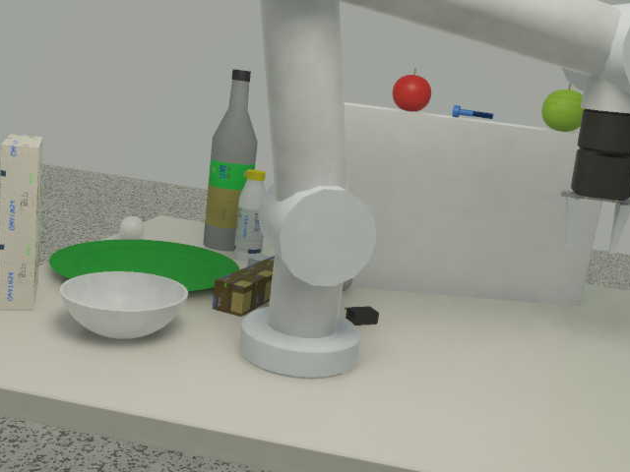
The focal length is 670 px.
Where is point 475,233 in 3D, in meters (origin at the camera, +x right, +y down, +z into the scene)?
(0.248, -0.004, 1.021)

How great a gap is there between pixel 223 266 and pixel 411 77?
410 mm

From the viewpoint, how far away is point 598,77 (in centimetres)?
75.0

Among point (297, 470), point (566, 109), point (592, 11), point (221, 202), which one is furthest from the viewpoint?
point (221, 202)

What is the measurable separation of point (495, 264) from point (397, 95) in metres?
0.305

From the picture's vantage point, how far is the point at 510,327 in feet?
3.026

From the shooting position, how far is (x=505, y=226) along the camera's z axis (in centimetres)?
102.4

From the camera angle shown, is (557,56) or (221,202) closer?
(557,56)

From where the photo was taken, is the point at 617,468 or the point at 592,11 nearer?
the point at 617,468

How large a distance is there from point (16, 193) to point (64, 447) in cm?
118.7

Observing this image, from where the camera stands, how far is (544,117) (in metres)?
1.058

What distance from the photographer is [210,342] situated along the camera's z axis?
29.48 inches

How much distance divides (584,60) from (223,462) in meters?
1.390

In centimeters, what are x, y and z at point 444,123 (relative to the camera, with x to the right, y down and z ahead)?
(19.1, -16.6, 97.6)

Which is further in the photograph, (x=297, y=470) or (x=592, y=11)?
(x=592, y=11)

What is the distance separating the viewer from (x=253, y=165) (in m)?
1.130

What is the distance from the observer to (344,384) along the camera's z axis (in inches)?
26.88

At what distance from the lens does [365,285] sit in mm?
1023

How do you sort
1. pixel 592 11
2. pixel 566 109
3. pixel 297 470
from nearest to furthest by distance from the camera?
1. pixel 297 470
2. pixel 592 11
3. pixel 566 109

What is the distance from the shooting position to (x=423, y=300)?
0.999 m

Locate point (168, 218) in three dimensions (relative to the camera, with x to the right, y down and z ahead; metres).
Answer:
(-0.288, -0.034, 1.323)

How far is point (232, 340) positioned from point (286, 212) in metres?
0.194

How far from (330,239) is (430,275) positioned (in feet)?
1.333
